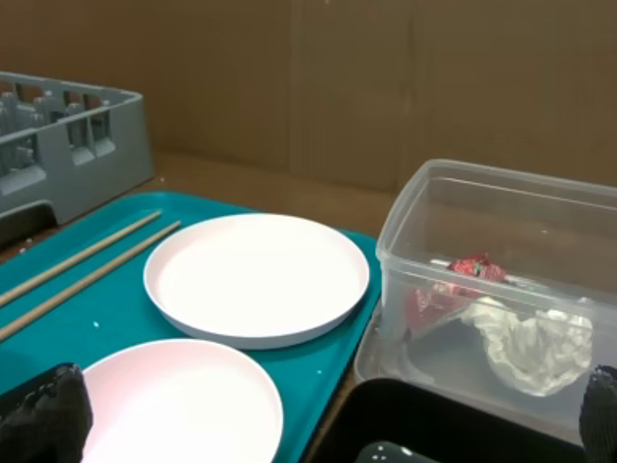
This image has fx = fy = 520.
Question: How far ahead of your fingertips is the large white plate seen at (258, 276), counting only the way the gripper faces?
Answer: about 0.309 metres

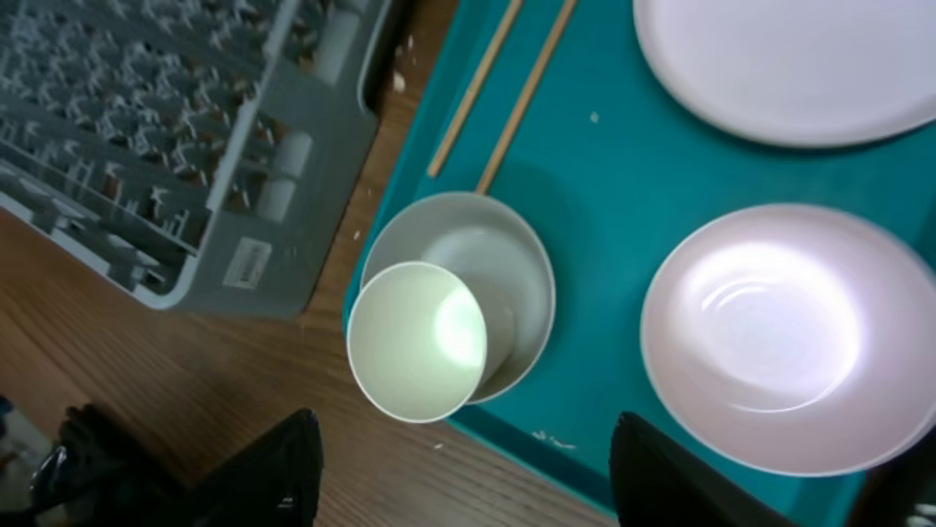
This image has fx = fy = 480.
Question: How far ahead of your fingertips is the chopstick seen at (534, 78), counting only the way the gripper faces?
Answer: about 0.261 metres

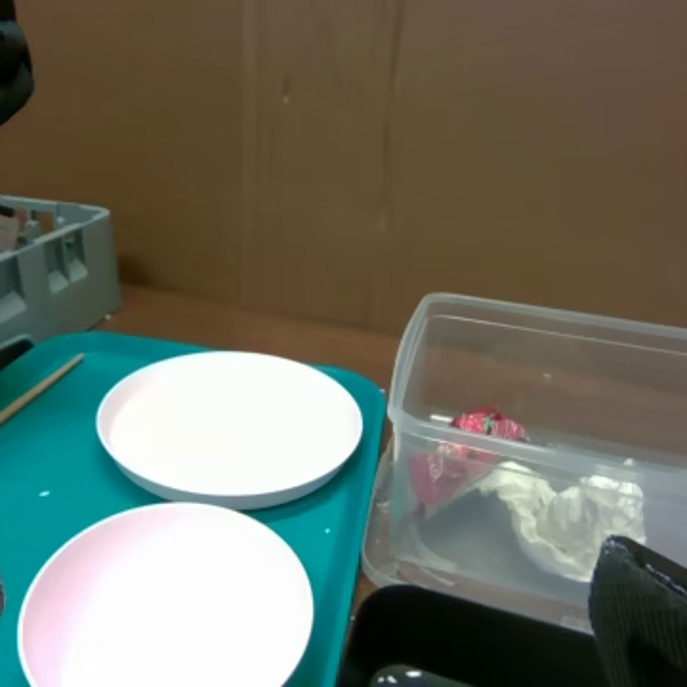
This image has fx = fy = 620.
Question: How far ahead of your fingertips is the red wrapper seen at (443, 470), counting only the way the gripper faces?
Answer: about 0.179 metres

